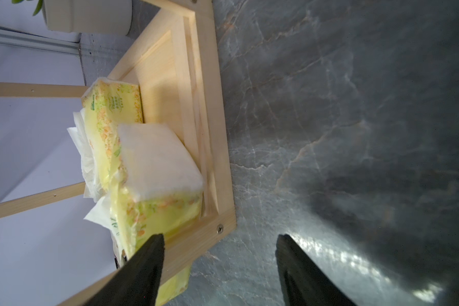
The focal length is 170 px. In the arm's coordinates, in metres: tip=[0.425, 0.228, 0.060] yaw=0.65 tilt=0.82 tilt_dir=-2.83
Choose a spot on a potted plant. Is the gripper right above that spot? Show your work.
Potted plant: at (84, 15)
Spot straight below the gripper: (265, 210)
Error right in the picture ≈ -0.195 m
Error up in the picture ≈ 0.160 m
Picture right, in the arm's axes = (cos(yaw), sin(yaw)) = (cos(0.65), sin(0.65)) = (0.796, 0.605)
Picture up, in the arm's axes = (-sin(yaw), cos(yaw)) = (-0.605, 0.796)
Move = error right · picture right + error up · picture up = -0.195 · (0.796, 0.605) + 0.160 · (-0.605, 0.796) = (-0.252, 0.009) m
New position = tip + move = (0.425, 0.228) + (-0.252, 0.009) = (0.173, 0.237) m
Length of the move = √((-0.252)² + 0.009²) = 0.252 m
Lined up (within 0.02 m)? 0.252 ≥ 0.02, so no
